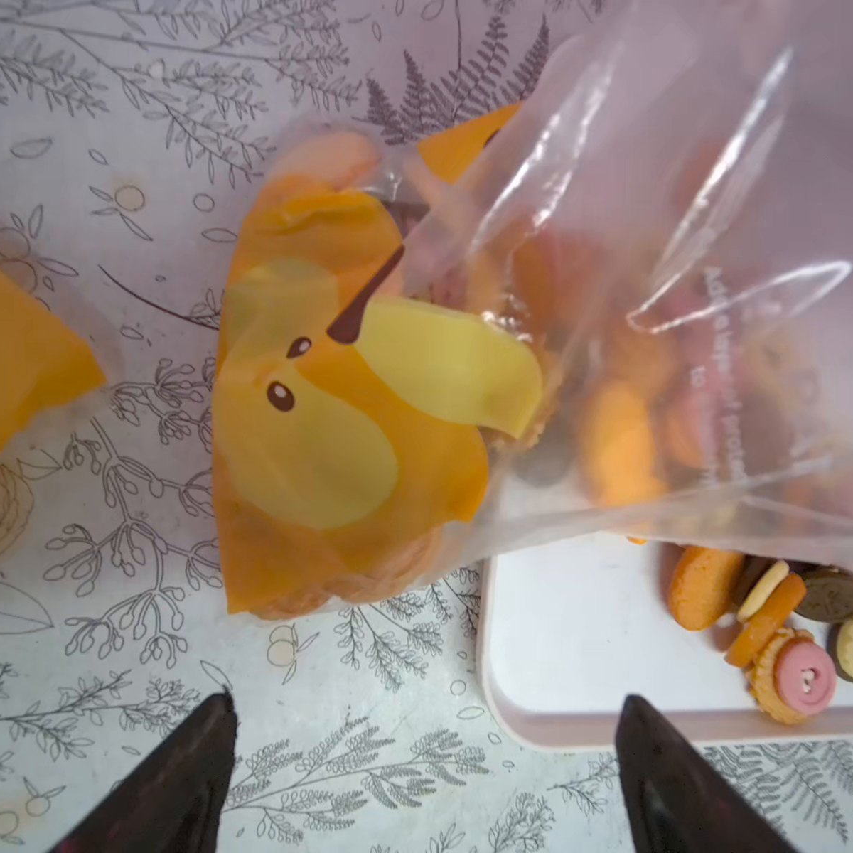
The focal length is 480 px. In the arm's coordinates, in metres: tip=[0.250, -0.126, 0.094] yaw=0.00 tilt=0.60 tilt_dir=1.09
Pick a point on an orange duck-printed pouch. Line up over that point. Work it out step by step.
Orange duck-printed pouch: pixel (342, 414)
Going straight down, the gripper lands at: (364, 605)
Gap right in the image ≈ -0.016 m
Gap up in the image ≈ 0.057 m
Image right, in the arm's axes = (cos(yaw), sin(yaw)) = (cos(0.00), sin(0.00)) = (1.000, 0.000)
Image up, in the arm's axes = (-sin(yaw), cos(yaw)) = (0.000, 1.000)
Move = gap right × image right + gap up × image up = -0.016 × (1.000, 0.000) + 0.057 × (0.000, 1.000) = (-0.016, 0.057) m
Target = tip + move = (0.250, -0.126) + (-0.016, 0.057) = (0.234, -0.069) m
Length of the move = √((-0.016)² + 0.057²) = 0.059 m
Lined up before the move (within 0.02 m)? 0.059 ≥ 0.02, so no
